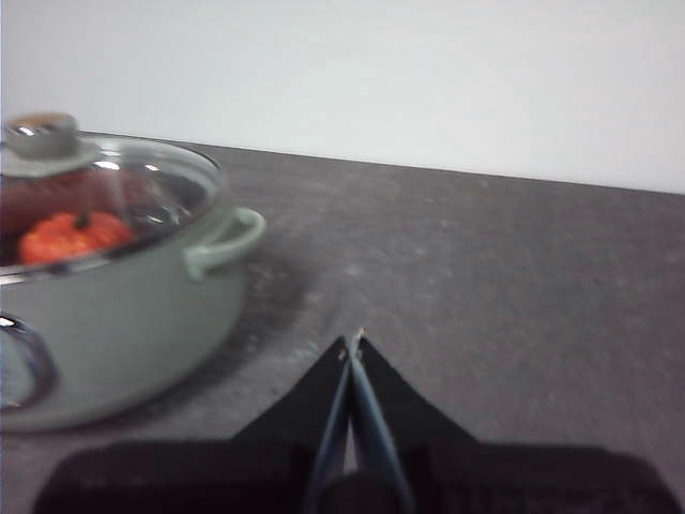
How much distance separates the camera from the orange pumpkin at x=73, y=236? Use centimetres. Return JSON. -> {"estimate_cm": 37.4}
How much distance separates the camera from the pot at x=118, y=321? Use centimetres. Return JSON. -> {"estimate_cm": 29.8}
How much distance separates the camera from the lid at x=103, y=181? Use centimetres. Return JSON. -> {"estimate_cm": 43.9}
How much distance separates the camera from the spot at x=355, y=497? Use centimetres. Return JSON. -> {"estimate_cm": 8.1}
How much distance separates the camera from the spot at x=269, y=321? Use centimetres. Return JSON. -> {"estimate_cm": 44.8}
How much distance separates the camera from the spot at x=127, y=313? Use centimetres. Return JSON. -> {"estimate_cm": 30.0}
